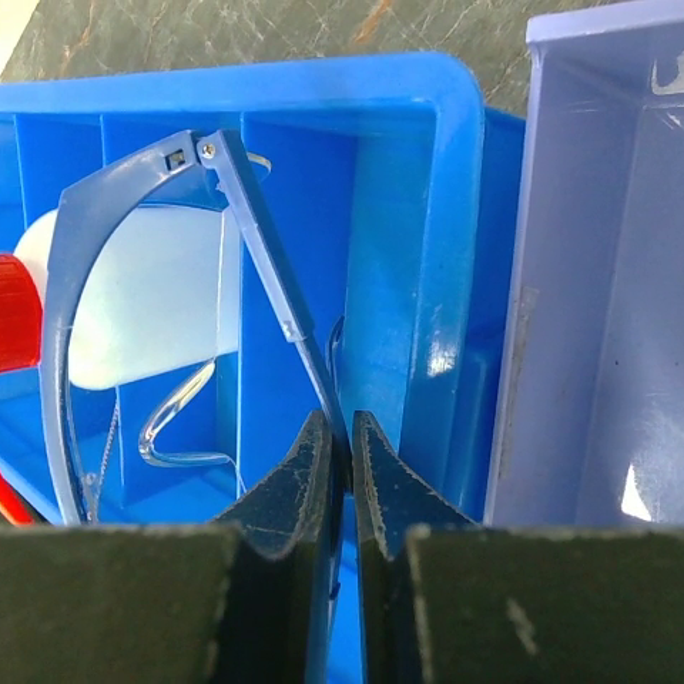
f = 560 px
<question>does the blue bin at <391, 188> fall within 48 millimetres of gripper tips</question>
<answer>No.</answer>
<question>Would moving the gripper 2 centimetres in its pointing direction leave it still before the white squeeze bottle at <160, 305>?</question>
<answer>Yes.</answer>
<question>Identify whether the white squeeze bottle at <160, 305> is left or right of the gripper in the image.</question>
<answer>Left.</answer>
